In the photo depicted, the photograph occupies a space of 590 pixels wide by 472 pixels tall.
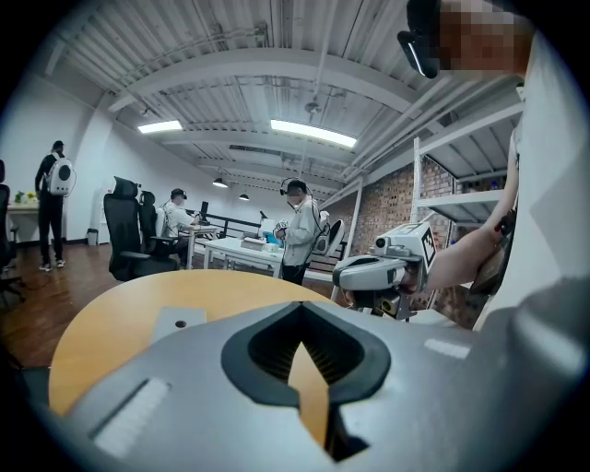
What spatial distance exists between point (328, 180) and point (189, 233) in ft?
13.71

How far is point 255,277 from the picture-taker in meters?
0.80

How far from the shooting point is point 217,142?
273.3 cm

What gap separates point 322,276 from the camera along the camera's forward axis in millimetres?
3213

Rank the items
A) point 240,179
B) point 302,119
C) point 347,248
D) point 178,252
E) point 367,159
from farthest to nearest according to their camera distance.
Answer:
point 240,179 → point 347,248 → point 367,159 → point 302,119 → point 178,252

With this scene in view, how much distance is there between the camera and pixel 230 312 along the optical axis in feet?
1.43

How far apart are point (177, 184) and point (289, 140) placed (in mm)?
3944

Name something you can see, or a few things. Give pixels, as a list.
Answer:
- grey box (178, 324)

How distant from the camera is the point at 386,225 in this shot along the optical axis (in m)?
2.19

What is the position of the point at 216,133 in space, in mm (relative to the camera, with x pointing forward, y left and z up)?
(2630, 2049, 2573)

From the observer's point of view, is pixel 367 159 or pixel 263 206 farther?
pixel 263 206

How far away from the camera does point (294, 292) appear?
0.70 metres

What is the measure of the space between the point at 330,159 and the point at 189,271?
3331 millimetres

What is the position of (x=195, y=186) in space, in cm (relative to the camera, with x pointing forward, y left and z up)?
(445.6, 400.3, 197.1)

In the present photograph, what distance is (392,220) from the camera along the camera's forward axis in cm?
208.0

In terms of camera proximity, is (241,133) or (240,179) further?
(240,179)

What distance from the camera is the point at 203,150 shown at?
361.5 cm

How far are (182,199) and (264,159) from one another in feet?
9.02
